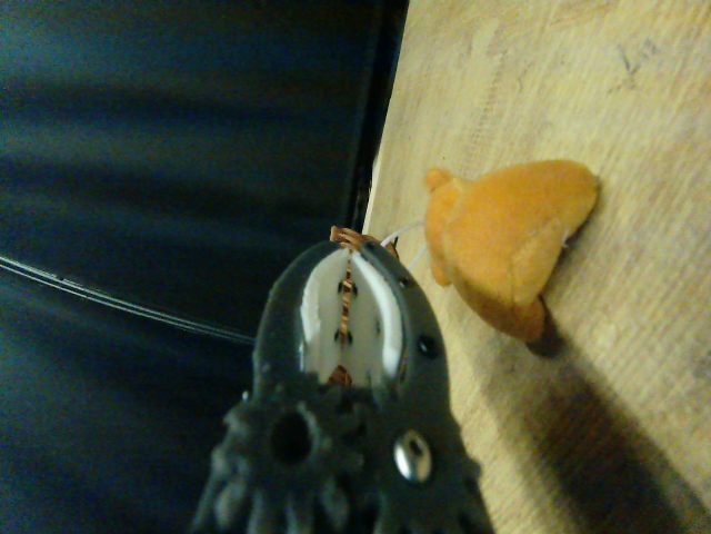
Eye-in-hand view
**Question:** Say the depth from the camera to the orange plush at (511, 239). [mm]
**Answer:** 79 millimeters

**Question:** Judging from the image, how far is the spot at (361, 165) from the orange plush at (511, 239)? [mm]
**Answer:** 559 millimeters

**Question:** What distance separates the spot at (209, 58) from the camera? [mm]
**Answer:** 563 millimeters

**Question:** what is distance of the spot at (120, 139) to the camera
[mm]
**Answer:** 590 millimeters

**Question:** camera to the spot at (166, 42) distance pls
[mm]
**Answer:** 553 millimeters

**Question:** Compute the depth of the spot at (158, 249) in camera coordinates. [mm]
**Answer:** 642 millimeters

